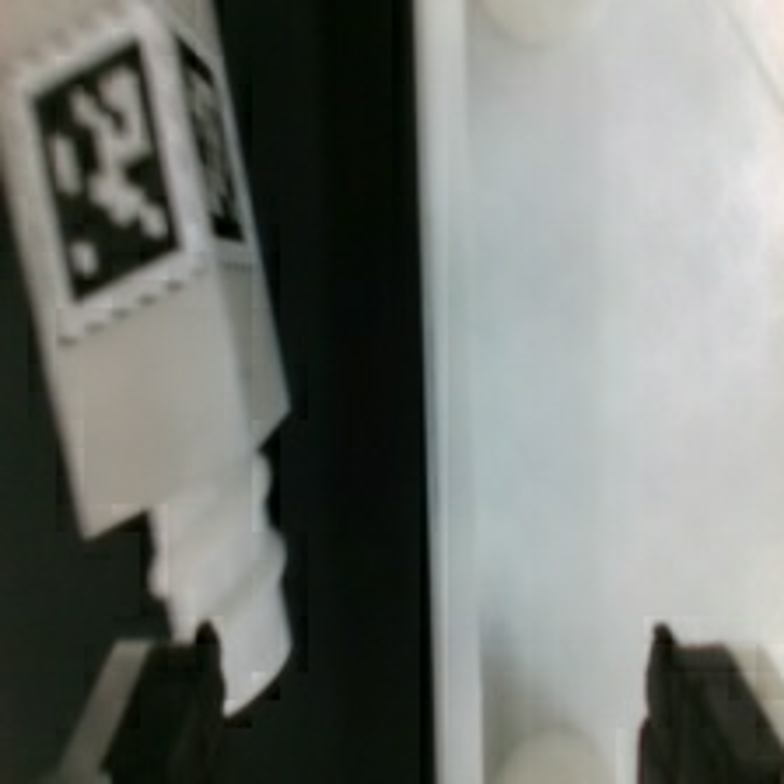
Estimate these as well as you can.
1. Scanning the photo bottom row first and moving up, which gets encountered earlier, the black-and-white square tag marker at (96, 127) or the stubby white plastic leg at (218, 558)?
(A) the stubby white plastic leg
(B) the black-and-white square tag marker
(A) the stubby white plastic leg
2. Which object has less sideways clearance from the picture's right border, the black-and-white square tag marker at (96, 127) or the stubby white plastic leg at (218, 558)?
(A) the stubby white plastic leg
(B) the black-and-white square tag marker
(A) the stubby white plastic leg
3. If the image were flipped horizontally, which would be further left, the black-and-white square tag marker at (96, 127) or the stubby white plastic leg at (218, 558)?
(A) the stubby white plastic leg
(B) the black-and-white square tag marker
(A) the stubby white plastic leg
